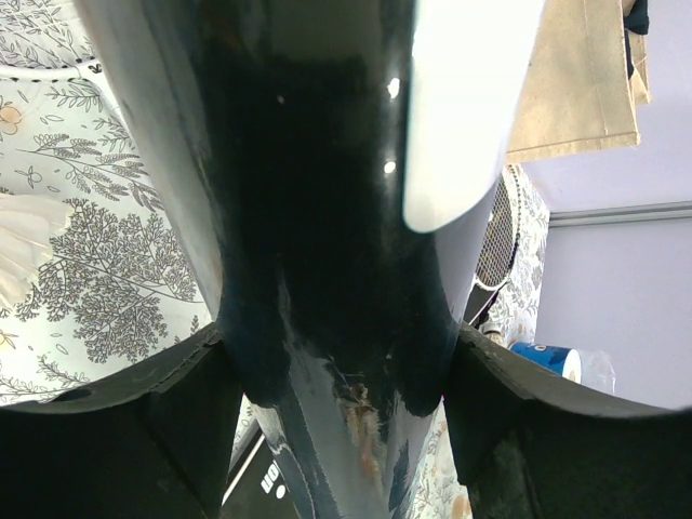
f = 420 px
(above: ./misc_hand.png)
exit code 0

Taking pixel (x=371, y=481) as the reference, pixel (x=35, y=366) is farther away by 0.127 meters.
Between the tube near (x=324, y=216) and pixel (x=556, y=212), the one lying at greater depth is pixel (x=556, y=212).
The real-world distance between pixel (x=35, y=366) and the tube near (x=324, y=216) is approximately 0.271 meters.
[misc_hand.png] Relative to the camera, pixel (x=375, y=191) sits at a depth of 0.063 meters.
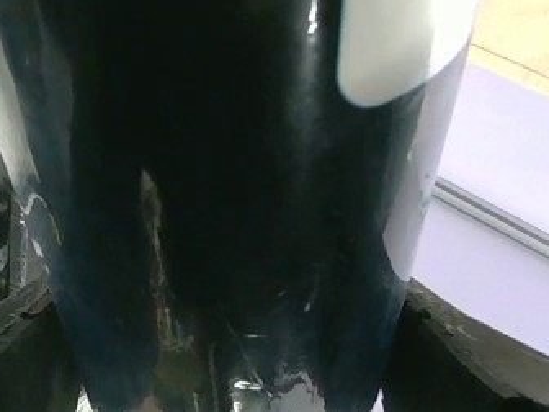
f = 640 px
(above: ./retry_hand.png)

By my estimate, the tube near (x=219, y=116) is 0.070 meters from the camera.
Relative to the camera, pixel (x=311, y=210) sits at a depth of 0.082 meters.
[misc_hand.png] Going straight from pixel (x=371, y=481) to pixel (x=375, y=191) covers 0.097 meters.
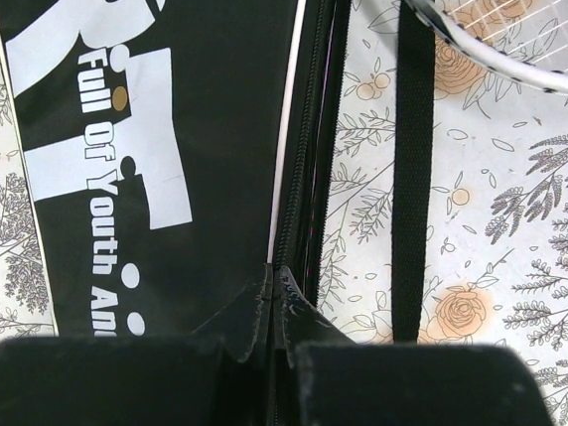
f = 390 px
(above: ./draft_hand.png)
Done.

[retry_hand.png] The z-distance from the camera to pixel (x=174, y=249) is 0.083 meters.
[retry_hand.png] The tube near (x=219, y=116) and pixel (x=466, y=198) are 1.053 meters apart.
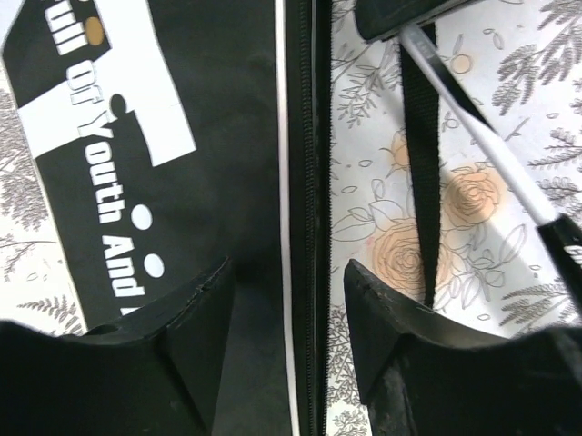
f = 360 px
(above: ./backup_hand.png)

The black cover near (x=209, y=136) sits 0.146 meters from the camera.
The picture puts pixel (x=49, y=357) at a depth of 0.041 meters.
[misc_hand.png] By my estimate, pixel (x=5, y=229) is 0.242 meters from the camera.
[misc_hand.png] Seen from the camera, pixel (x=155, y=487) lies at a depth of 0.073 meters.
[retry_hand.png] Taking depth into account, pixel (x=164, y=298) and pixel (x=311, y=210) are 0.025 meters apart.
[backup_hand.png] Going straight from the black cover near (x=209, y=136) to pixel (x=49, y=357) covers 0.117 meters.
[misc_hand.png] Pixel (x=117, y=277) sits 0.286 meters from the camera.
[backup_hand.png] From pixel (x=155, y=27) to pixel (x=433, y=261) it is 0.167 meters.
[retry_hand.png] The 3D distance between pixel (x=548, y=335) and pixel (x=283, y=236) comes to 1.003 meters.
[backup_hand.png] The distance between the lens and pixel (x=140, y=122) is 0.160 meters.
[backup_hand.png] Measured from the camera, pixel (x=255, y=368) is 0.157 meters away.
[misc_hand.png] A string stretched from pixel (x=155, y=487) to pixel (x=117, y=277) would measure 0.249 meters.
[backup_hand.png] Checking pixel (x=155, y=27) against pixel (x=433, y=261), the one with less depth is pixel (x=155, y=27).
